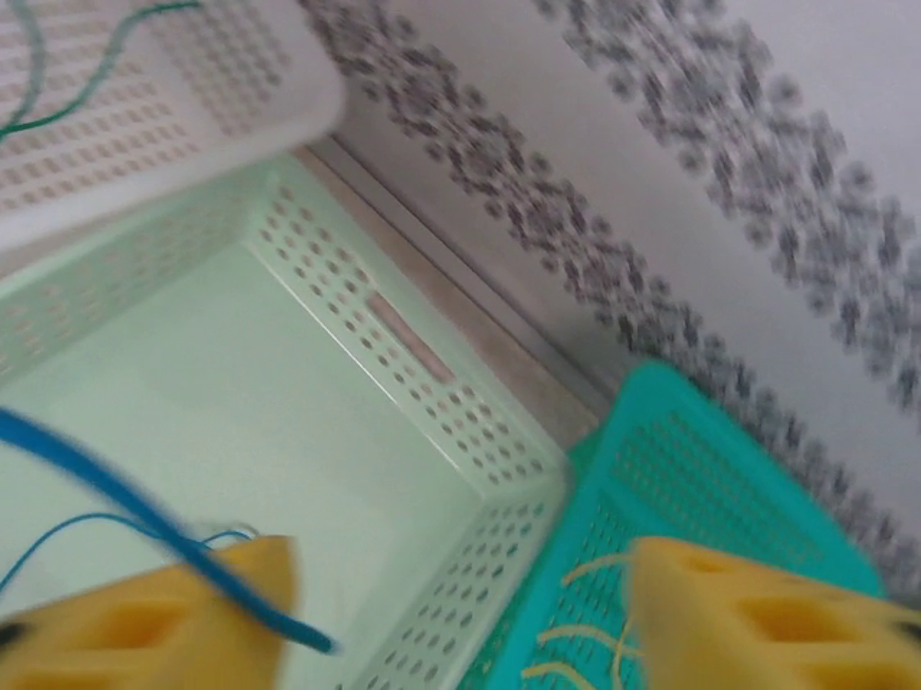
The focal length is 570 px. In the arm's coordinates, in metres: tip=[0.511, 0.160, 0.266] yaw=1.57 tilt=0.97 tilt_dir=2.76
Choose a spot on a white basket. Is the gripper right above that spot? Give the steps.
White basket: pixel (216, 86)
Where the gripper would land: (233, 590)
Error right in the picture ≈ -0.060 m
Error up in the picture ≈ 0.283 m
Picture right, in the arm's axes = (cos(yaw), sin(yaw)) = (cos(1.57), sin(1.57)) = (0.001, 1.000)
Picture up, in the arm's axes = (-sin(yaw), cos(yaw)) = (-1.000, 0.001)
Move = error right * picture right + error up * picture up = -0.060 * (0.001, 1.000) + 0.283 * (-1.000, 0.001) = (-0.283, -0.060) m
Target = tip + move = (0.511, 0.160) + (-0.283, -0.060) = (0.228, 0.100) m
Distance to move = sqrt((-0.283)^2 + (-0.060)^2) = 0.289 m
Lined up (within 0.02 m)? 0.289 >= 0.02, so no
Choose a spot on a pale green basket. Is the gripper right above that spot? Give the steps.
Pale green basket: pixel (232, 344)
Where the gripper would land: (233, 590)
Error right in the picture ≈ -0.021 m
Error up in the picture ≈ 0.134 m
Picture right, in the arm's axes = (cos(yaw), sin(yaw)) = (cos(1.57), sin(1.57)) = (0.001, 1.000)
Picture up, in the arm's axes = (-sin(yaw), cos(yaw)) = (-1.000, 0.001)
Move = error right * picture right + error up * picture up = -0.021 * (0.001, 1.000) + 0.134 * (-1.000, 0.001) = (-0.134, -0.021) m
Target = tip + move = (0.511, 0.160) + (-0.134, -0.021) = (0.377, 0.139) m
Distance to move = sqrt((-0.134)^2 + (-0.021)^2) = 0.136 m
Lined up (within 0.02 m)? 0.136 >= 0.02, so no
